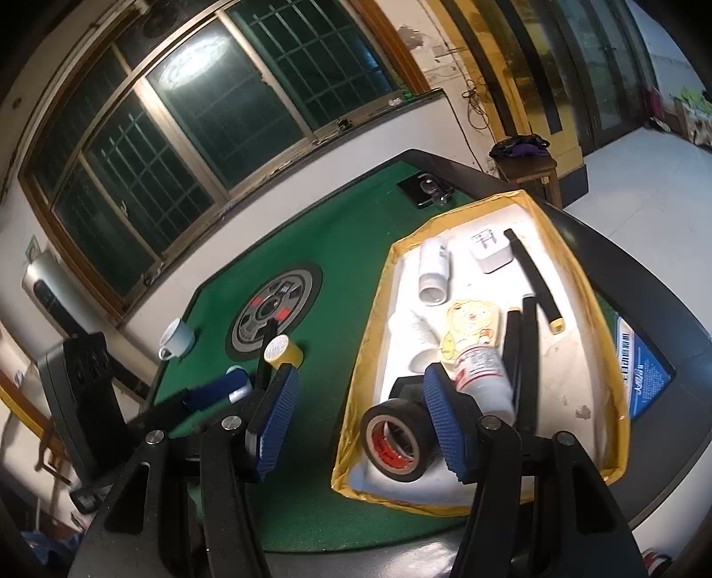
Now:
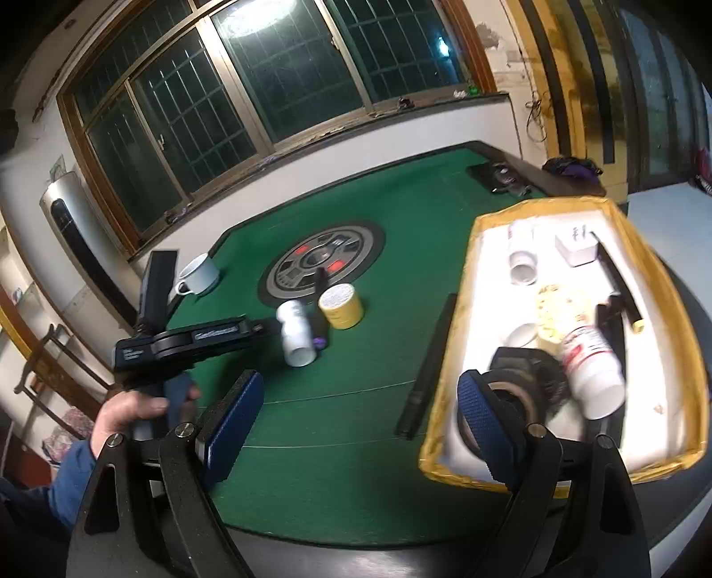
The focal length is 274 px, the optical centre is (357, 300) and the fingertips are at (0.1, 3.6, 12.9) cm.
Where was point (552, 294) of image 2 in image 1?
[454, 313]
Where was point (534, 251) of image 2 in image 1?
[443, 269]
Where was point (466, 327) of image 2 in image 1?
[376, 359]
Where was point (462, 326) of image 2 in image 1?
[366, 360]
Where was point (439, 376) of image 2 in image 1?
[345, 409]
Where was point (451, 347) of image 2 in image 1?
[354, 383]
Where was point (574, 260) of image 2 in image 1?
[487, 267]
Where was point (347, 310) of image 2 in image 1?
[285, 360]
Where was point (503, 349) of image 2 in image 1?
[402, 379]
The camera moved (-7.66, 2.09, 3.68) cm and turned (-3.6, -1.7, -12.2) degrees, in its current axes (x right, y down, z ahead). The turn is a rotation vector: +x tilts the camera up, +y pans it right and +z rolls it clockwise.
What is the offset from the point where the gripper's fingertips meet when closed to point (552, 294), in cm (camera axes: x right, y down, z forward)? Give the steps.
Match in image 1: (454, 313)
Lens distortion: too large to triangulate
Depth ≈ 19.0 cm
Right of the camera ≈ 16.5 cm
Down from the camera ≈ -0.6 cm
From the fingertips = (right, down, depth) - fingertips = (16.5, -0.6, 19.0) - (0.1, 3.6, 12.9) = (16.4, -4.2, 6.1) cm
Between the fingers? no
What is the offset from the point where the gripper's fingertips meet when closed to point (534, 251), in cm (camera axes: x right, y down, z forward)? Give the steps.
Match in image 1: (443, 269)
Lens distortion: too large to triangulate
Depth ≈ 22.8 cm
Right of the camera ≈ 17.6 cm
Down from the camera ≈ -4.9 cm
From the fingertips = (right, down, depth) - fingertips = (17.6, -4.9, 22.8) - (0.1, 3.6, 12.9) = (17.5, -8.5, 9.9) cm
Between the fingers? no
